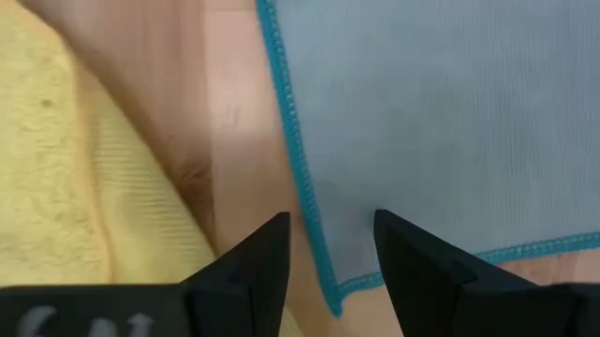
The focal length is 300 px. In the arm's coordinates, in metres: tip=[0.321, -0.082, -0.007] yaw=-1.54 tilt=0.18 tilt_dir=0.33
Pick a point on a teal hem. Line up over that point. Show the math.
Teal hem: at (299, 178)
Where the gripper would land: (330, 223)
Gap right in the image ≈ -0.011 m
Gap up in the image ≈ 0.017 m
Image right, in the arm's axes = (cos(yaw), sin(yaw)) = (cos(-1.54), sin(-1.54)) = (0.031, -1.000)
Image up, in the arm's axes = (-sin(yaw), cos(yaw)) = (1.000, 0.031)
Move = gap right · image right + gap up · image up = -0.011 · (0.031, -1.000) + 0.017 · (1.000, 0.031) = (0.017, 0.012) m
Goal = tip + move = (0.321, -0.082) + (0.017, 0.012) = (0.338, -0.070) m
Length of the move = √(0.017² + 0.012²) = 0.021 m
Lined up before moving (within 0.02 m)? 0.021 ≥ 0.02, so no
